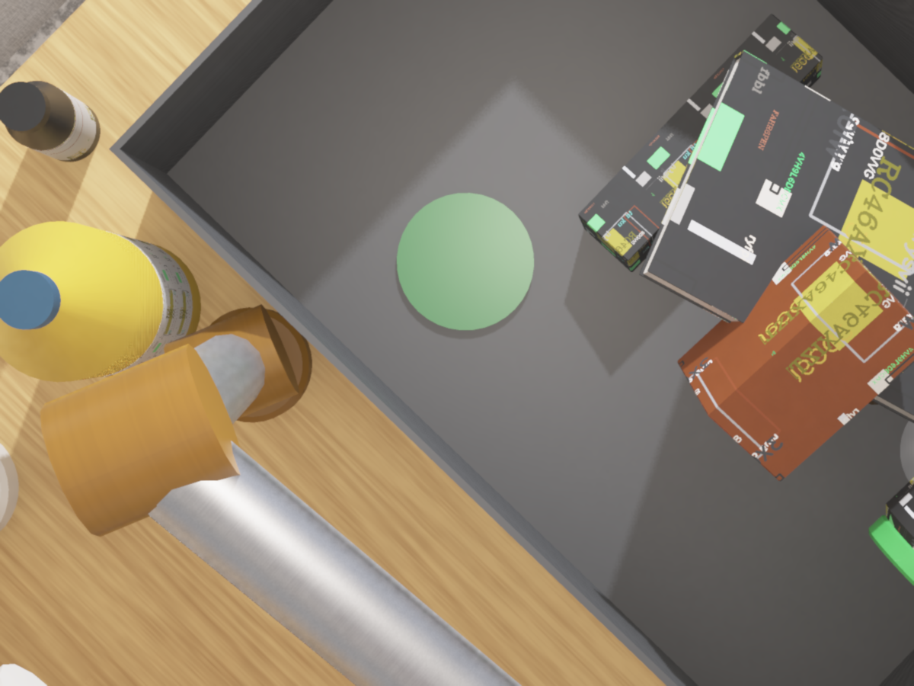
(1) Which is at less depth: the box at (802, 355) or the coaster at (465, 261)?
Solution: the box
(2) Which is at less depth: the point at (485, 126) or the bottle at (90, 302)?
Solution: the bottle at (90, 302)
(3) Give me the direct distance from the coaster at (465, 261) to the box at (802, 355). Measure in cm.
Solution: 27.8 centimetres
